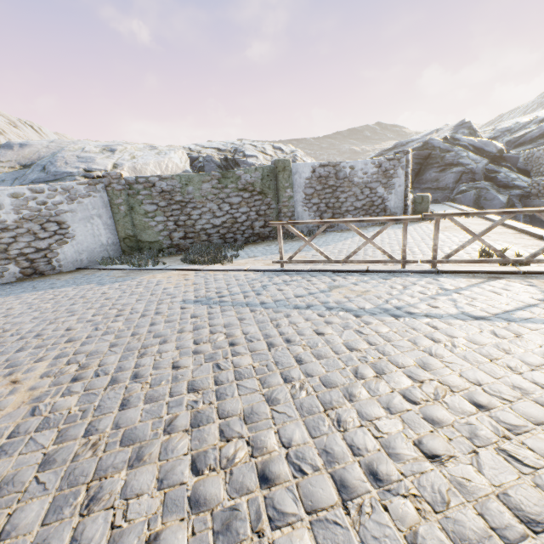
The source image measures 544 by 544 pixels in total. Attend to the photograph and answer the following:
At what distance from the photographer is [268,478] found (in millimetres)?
2018

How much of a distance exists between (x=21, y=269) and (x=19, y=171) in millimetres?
5890

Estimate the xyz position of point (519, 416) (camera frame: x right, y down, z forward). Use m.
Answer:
(2.10, 1.23, 2.31)

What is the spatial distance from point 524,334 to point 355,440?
2.82 m

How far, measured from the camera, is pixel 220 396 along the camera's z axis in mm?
2895

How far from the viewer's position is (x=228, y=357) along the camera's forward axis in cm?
358

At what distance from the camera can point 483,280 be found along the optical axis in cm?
520

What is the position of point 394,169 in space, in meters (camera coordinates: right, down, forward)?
(5.61, -4.68, 12.43)

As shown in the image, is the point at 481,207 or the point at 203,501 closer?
the point at 203,501

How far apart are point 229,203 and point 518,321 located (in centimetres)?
946

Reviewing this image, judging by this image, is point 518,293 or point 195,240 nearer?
point 518,293

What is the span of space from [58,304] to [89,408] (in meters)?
4.56

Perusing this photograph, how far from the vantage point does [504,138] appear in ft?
82.6

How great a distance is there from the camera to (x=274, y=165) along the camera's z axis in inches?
431

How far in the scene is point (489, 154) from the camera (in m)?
18.8

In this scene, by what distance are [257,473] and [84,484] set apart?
53.5 inches

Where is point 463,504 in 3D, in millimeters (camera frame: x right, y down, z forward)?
(1228, 1490, 1743)

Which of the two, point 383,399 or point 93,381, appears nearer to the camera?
point 383,399

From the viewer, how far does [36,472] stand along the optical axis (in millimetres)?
2254

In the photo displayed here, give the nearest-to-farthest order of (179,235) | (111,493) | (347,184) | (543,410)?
(111,493), (543,410), (179,235), (347,184)

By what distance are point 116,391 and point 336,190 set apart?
11.1m

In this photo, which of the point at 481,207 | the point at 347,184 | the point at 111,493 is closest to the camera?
the point at 111,493

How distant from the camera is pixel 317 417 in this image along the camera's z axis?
8.22ft
